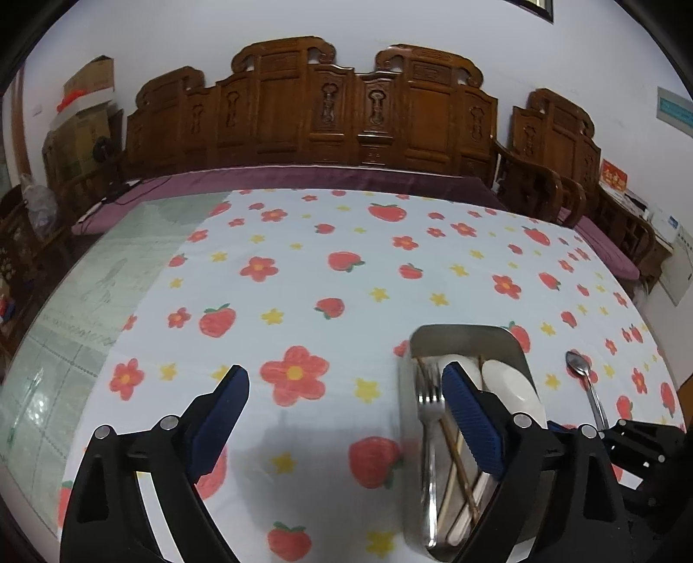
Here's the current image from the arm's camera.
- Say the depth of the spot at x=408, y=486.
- 16.9 cm
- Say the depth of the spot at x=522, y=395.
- 13.5 cm
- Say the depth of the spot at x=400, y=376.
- 25.2 cm
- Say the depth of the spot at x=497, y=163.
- 98.7 cm
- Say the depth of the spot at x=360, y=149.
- 108.5 cm
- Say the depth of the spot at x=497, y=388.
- 15.0 cm
